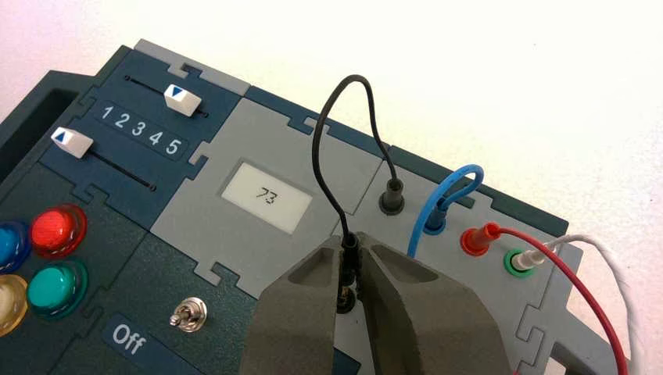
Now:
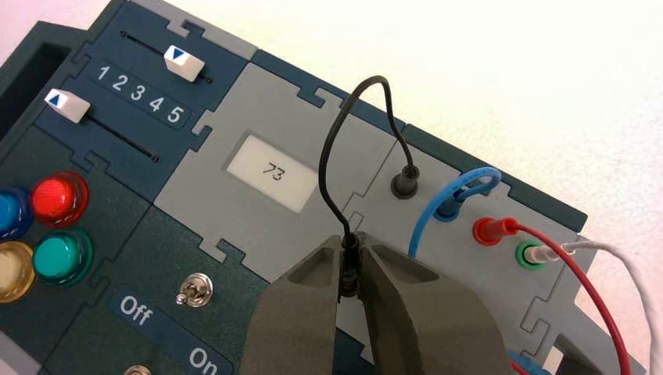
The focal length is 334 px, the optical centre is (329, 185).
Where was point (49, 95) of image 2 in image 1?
[55, 133]
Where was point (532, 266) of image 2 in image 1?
[521, 274]
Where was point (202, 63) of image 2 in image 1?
[199, 99]
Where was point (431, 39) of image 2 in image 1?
[412, 76]
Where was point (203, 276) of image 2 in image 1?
[197, 300]
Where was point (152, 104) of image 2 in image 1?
[152, 138]
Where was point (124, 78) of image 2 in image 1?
[126, 116]
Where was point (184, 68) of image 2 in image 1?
[182, 104]
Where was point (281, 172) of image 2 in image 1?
[273, 195]
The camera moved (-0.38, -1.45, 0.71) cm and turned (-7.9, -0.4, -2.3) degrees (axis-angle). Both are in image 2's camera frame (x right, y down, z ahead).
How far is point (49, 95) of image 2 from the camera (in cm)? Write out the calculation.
In image 1: (55, 133)
Lens distortion: small
With the camera's turn undone = (55, 133) rotated by (7.9, 0.4, 2.3) degrees = (53, 74)
Disparity in y = 74 - 95 = -21 px
Pixels from centre = 74 - 185 = -111 px
Depth = (focal length * move down - pixels from centre * move ahead) / disparity = (334 * (-1.45) - (-111) * 0.71) / (-21) = (-484.3 - (-78.81)) / (-21) = -405.49 / (-21) = 19.3 cm
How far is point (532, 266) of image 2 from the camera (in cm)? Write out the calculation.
In image 1: (521, 274)
Lens distortion: small
With the camera's turn undone = (521, 274) rotated by (7.9, 0.4, 2.3) degrees = (516, 234)
Disparity in y = 234 - 266 = -32 px
Pixels from centre = 234 - 185 = 49 px
Depth = (focal length * move down - pixels from centre * move ahead) / disparity = (334 * (-1.45) - 49 * 0.71) / (-32) = (-484.3 - 34.79) / (-32) = -519.09 / (-32) = 16.2 cm
